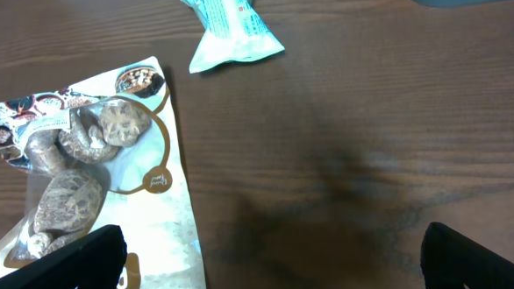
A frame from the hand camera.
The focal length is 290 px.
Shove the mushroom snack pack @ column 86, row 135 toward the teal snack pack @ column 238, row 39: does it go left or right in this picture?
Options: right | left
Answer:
right
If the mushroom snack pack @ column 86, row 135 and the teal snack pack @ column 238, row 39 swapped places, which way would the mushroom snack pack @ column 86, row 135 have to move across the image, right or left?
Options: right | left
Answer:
right
